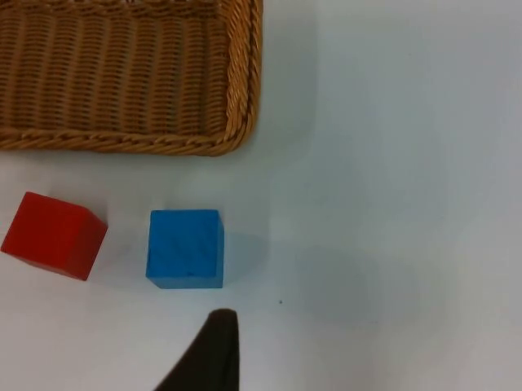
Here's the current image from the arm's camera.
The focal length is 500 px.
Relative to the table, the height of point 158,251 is 0.050 meters.
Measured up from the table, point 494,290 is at 0.000 meters.
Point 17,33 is 0.015 meters above the table.
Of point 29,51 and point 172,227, point 172,227 is higher.
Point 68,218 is 0.048 meters above the table.
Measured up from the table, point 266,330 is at 0.000 meters.
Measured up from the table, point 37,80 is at 0.016 meters.
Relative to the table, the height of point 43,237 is 0.048 meters.
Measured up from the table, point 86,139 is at 0.058 meters.
